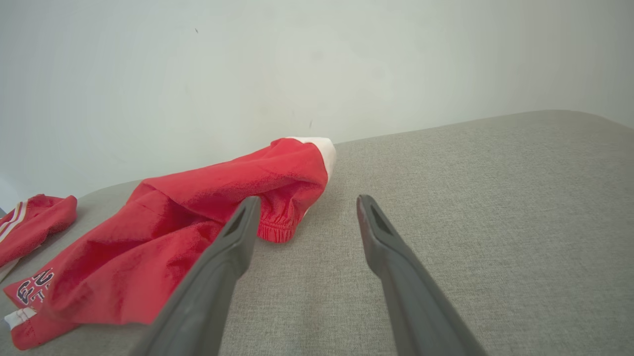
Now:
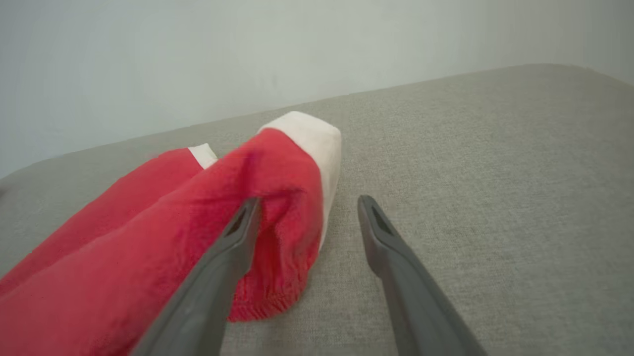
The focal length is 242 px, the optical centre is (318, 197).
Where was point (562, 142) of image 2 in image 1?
[557, 178]
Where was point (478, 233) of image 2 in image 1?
[482, 246]
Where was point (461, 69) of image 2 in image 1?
[477, 114]
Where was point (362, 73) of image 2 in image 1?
[387, 118]
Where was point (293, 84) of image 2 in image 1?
[327, 127]
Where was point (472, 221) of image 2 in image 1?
[478, 237]
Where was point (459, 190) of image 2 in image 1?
[469, 215]
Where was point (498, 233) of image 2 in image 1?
[498, 246]
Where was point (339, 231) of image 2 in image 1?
hidden
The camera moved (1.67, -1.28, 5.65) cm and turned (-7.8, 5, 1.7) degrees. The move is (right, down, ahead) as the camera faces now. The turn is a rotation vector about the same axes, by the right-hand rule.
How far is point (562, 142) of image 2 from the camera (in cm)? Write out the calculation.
Match in image 1: (557, 178)
Lens distortion: too large to triangulate
Depth: about 18.0 cm
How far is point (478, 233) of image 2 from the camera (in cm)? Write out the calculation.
Match in image 1: (482, 246)
Lens distortion: small
Without the rotation = (482, 246) rotated by (7.8, -5, -1.7) degrees = (451, 207)
Parallax in x = 451 - 478 = -27 px
Pixels from centre = 451 - 318 = 133 px
Depth = (focal length * move right - pixels from centre * move ahead) / parallax = (242 * 1.67 - 133 * 5.65) / (-27) = (404.14 - 751.45) / (-27) = -347.31 / (-27) = 12.9 cm
